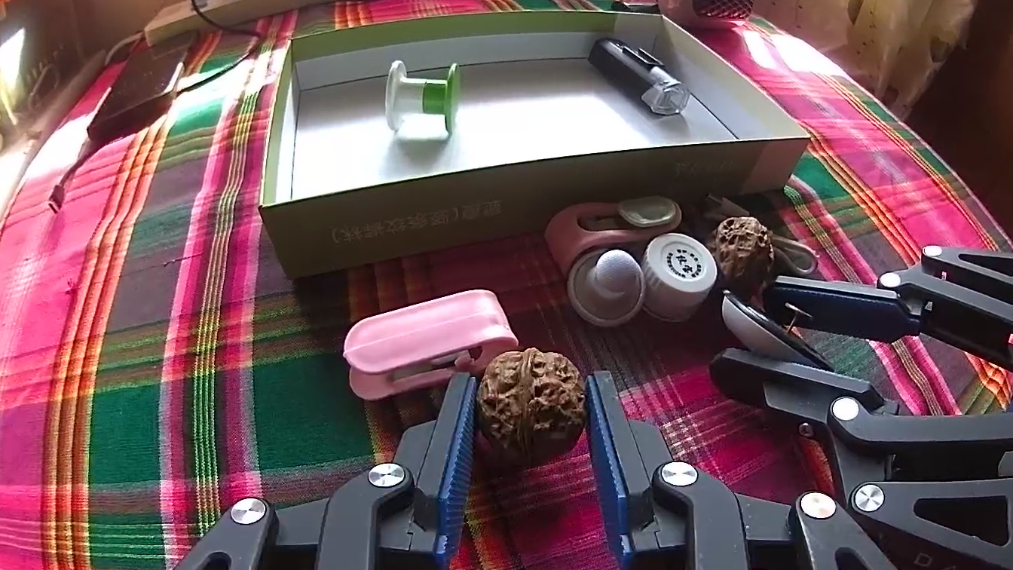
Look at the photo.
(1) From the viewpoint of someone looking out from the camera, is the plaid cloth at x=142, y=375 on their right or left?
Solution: left
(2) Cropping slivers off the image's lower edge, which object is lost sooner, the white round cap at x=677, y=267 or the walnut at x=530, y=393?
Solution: the walnut
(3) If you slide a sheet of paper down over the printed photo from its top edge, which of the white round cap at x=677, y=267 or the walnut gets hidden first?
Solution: the white round cap
